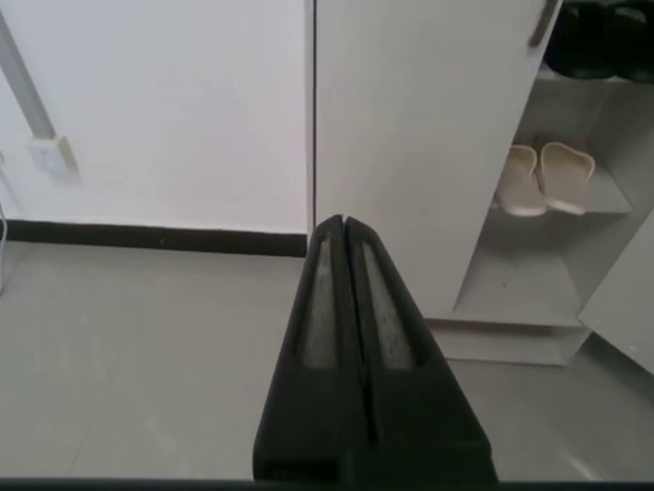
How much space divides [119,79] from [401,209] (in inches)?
22.90

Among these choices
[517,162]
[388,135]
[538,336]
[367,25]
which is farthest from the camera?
[538,336]

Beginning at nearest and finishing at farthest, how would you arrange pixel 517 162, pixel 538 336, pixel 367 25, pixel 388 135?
pixel 367 25 → pixel 388 135 → pixel 517 162 → pixel 538 336

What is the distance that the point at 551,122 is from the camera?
0.836 m

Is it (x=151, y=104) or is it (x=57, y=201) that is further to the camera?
(x=57, y=201)

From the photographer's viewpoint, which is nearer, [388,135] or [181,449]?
[388,135]

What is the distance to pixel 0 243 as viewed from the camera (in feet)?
3.663

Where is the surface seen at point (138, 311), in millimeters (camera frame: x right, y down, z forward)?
(-423, 148, 980)

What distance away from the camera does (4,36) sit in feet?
2.508

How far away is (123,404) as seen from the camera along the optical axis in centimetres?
83.0

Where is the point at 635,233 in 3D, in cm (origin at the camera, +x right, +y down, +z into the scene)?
(44.9, -1.7, 66.8)

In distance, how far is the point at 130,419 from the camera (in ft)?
2.655

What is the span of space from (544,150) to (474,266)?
255mm

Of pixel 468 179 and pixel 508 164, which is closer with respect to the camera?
pixel 468 179

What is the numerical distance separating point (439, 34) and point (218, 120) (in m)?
0.508

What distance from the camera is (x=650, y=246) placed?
663 millimetres

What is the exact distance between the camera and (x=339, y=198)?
63.3cm

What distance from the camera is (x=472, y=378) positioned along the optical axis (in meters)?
0.900

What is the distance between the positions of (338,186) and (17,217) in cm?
90.1

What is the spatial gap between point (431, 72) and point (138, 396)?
0.759m

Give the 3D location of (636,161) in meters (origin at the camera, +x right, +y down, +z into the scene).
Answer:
(0.476, -0.129, 0.706)

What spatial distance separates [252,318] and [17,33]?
693 millimetres

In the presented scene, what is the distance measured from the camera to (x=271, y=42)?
2.503ft
